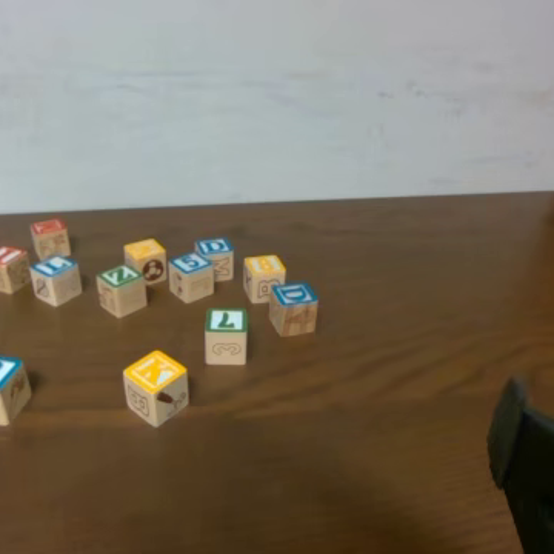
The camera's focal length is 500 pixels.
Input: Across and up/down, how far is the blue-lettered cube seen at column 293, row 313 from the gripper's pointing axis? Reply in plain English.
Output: The gripper should go 4.3 centimeters to the right and 11.7 centimeters down.
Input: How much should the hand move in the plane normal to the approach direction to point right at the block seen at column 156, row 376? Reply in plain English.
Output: In the end effector's frame, pointing the fingers straight at the block seen at column 156, row 376 calls for a shift of 5.1 centimeters to the left and 11.7 centimeters down.
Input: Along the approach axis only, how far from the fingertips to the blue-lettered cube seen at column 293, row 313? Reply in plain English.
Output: I'd say 27.0 centimeters.
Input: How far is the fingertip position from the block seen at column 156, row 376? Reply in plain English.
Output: 22.6 centimeters from the fingertips.
